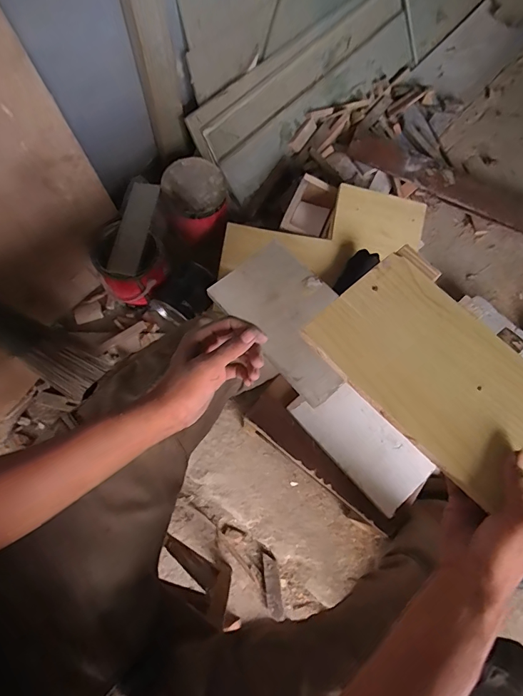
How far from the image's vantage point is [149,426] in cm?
38.9

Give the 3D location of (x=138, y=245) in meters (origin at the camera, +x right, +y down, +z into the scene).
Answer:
(-0.269, -0.226, 0.887)

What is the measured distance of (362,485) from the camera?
669mm

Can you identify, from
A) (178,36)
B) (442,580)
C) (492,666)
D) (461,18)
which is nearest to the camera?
(442,580)

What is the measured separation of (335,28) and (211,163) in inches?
22.78

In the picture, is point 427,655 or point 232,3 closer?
point 427,655

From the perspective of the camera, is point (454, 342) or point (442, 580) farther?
point (454, 342)

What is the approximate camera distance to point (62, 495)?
0.371 meters

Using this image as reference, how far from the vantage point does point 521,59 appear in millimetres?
1369

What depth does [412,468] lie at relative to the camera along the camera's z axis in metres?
0.670

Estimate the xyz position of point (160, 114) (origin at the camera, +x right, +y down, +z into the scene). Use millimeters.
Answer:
(-238, -557, 953)

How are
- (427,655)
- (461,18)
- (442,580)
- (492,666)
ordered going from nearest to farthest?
(427,655)
(442,580)
(492,666)
(461,18)

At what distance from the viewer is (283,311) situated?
0.618 meters

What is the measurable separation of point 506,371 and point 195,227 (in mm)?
782

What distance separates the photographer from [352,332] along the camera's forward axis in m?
0.412

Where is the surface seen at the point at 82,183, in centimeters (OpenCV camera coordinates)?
(-36.5, -33.6, 82.6)

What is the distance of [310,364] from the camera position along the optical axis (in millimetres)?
574

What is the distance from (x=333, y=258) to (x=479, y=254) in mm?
467

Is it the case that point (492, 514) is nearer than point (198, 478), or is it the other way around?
point (492, 514)

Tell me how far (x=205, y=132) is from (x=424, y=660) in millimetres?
1049

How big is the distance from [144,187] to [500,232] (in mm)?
983

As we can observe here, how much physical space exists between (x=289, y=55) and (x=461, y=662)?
1.276 meters

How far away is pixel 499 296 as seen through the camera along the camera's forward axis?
1.060m
